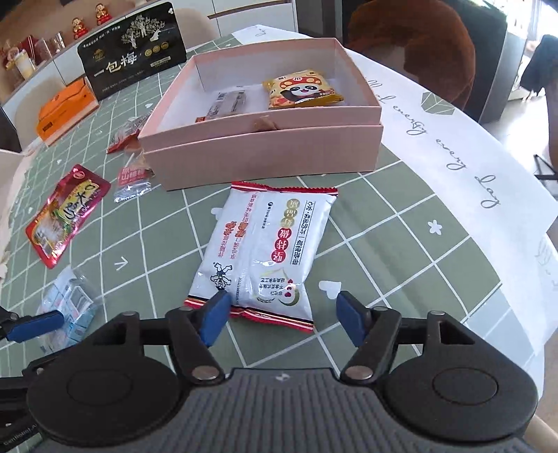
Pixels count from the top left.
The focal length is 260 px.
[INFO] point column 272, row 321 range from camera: 15.0 centimetres.
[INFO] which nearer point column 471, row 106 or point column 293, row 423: Point column 293, row 423.
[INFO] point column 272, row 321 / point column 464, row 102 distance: 98.1 centimetres.
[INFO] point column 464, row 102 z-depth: 66.2 centimetres.
